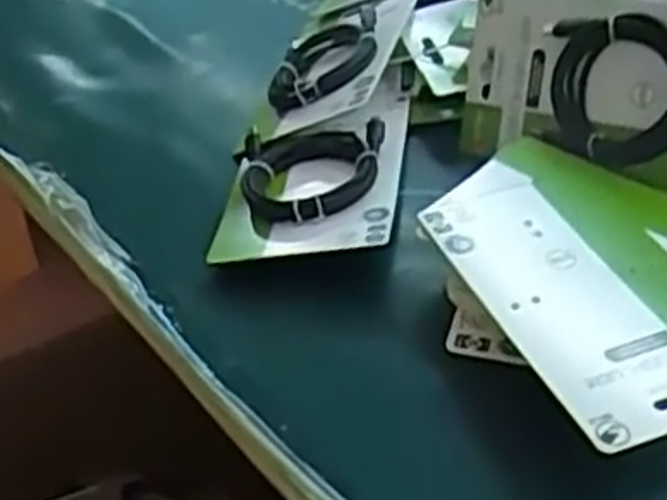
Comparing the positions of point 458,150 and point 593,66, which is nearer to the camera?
point 593,66

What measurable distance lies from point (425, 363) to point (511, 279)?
6.2 centimetres

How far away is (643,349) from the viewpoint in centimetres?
46.8

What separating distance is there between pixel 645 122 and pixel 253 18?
0.380 meters

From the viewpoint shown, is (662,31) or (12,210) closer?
(662,31)

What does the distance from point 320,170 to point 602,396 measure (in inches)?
9.44

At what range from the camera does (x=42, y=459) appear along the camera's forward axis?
987 millimetres

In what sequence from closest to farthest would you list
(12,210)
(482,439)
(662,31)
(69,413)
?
(482,439) < (662,31) < (69,413) < (12,210)

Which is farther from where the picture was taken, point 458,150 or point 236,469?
point 236,469

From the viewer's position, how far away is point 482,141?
654 millimetres

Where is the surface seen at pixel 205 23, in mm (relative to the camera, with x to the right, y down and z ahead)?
(-105, -185, 870)

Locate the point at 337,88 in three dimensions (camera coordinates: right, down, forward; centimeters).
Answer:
(0.3, -10.2, 66.9)

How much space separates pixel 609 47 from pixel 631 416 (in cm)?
23.8

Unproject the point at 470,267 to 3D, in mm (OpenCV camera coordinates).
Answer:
(68, 9, 524)

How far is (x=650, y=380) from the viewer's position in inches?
17.83

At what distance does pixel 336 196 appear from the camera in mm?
595

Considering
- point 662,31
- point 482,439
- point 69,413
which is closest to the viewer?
point 482,439

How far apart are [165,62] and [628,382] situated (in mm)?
456

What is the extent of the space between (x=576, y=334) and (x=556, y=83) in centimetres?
19.1

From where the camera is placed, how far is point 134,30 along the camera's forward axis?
0.822 m

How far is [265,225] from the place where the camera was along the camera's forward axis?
23.23 inches

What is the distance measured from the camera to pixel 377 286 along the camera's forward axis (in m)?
0.577

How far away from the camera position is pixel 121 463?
39.11 inches
